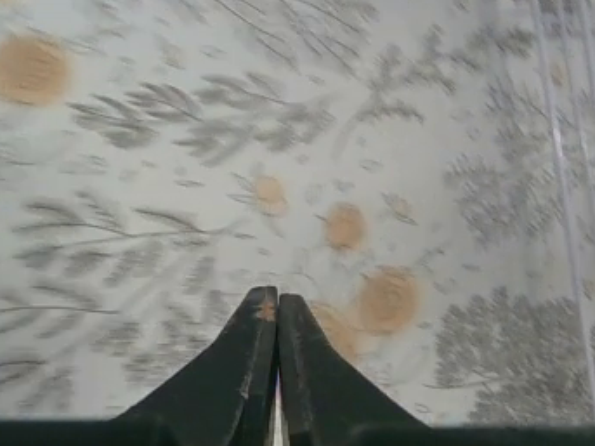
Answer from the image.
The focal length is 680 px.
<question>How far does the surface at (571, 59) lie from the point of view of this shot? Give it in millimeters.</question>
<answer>356</answer>
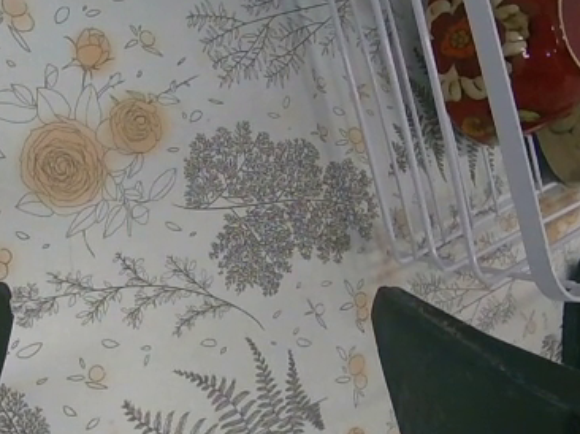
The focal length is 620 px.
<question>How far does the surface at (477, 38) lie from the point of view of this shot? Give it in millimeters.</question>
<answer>272</answer>
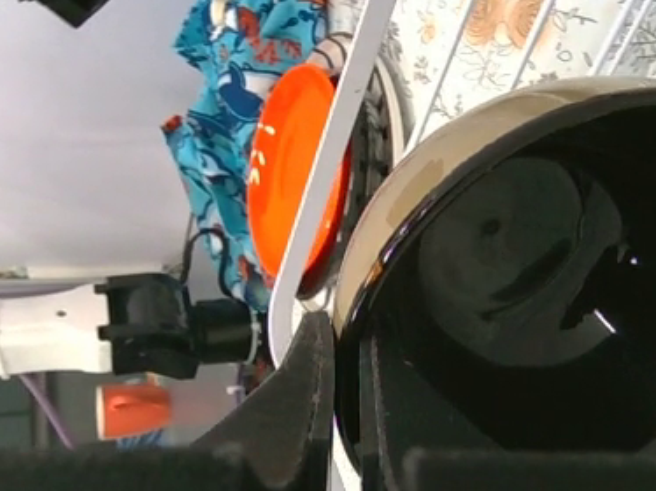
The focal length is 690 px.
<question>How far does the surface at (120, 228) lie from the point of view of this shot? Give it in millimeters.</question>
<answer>941</answer>
